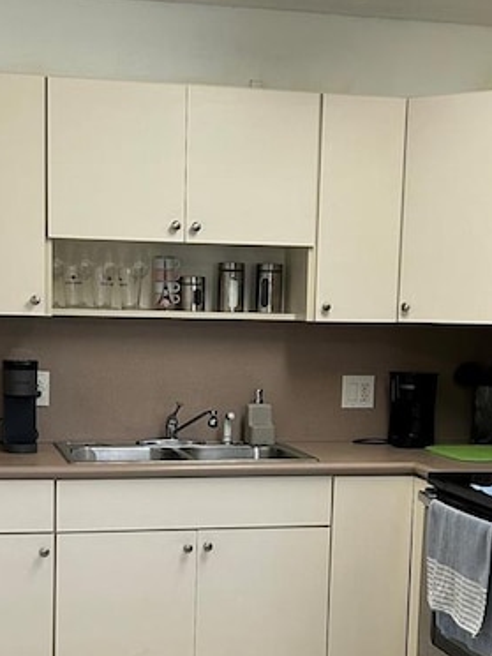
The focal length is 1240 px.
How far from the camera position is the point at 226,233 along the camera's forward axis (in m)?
4.29

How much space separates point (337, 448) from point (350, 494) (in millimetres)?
429

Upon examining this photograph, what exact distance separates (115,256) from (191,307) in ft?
1.07

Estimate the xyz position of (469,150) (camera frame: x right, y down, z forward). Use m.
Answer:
(0.76, -0.60, 4.34)

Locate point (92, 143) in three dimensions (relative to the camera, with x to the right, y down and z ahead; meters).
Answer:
(-0.51, -0.60, 4.17)

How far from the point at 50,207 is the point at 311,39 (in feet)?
4.01

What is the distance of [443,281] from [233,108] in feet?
3.06

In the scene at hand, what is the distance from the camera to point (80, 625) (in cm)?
394

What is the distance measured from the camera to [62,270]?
4382 mm

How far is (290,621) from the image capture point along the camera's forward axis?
13.5ft

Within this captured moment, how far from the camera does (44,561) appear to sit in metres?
3.89

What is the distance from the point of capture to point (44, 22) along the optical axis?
4.41 m

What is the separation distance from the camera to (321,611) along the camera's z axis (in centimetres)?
413

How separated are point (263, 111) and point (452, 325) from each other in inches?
44.3

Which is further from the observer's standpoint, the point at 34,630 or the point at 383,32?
the point at 383,32

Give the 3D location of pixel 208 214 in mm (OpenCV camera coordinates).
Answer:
(-126, -380, 4274)

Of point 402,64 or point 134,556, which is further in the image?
point 402,64

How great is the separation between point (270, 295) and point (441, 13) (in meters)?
1.18

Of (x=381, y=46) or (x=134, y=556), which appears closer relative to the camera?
(x=134, y=556)

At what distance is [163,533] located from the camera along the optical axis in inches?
157

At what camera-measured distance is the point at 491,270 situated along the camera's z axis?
14.2 feet
